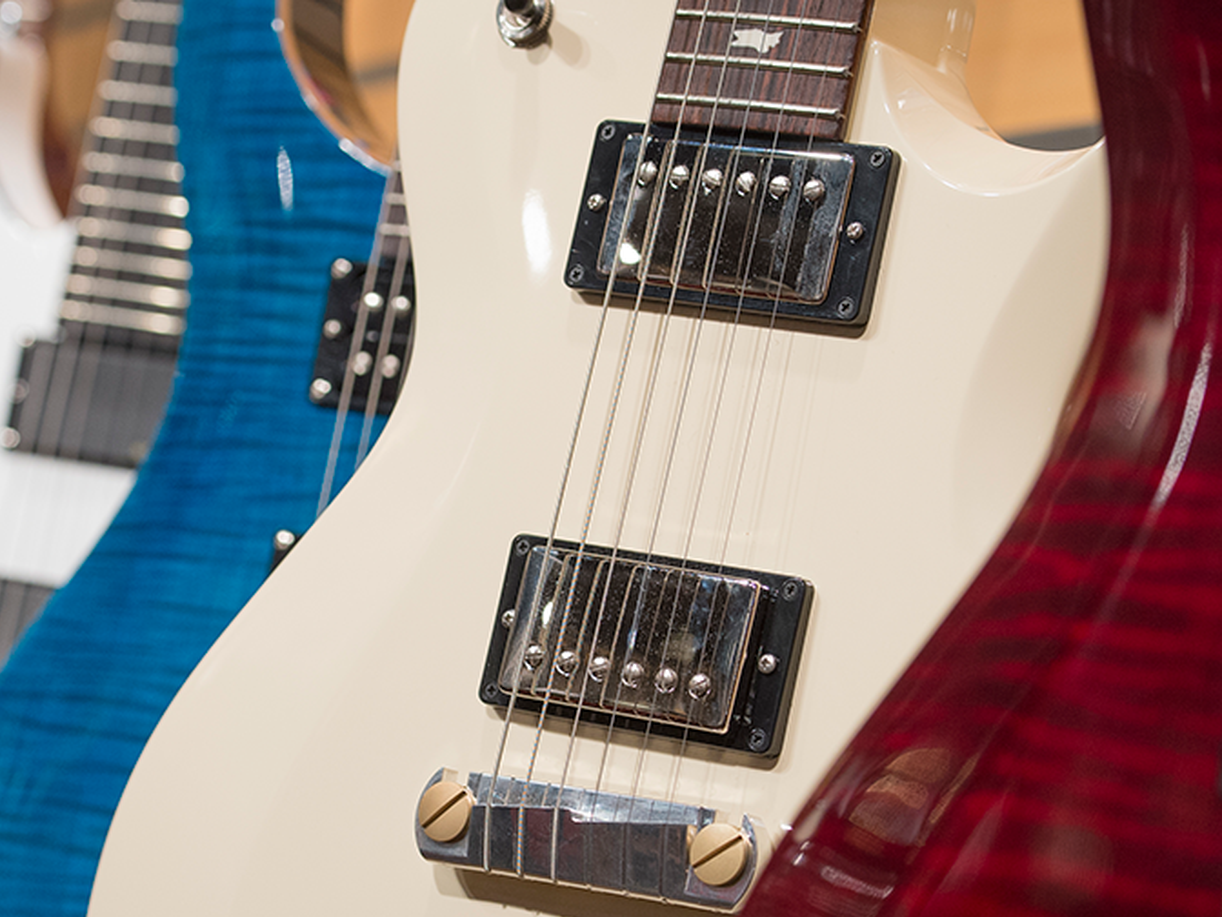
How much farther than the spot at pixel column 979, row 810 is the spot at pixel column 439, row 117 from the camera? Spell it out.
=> six inches
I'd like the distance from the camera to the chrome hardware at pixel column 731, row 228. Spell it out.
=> twenty-nine inches
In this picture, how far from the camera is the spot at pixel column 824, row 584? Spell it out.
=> twenty-eight inches
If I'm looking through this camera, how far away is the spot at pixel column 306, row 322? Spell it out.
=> thirty-two inches
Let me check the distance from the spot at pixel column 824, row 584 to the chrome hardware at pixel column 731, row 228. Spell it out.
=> four inches
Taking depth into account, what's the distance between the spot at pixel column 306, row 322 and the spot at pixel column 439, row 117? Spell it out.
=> four inches
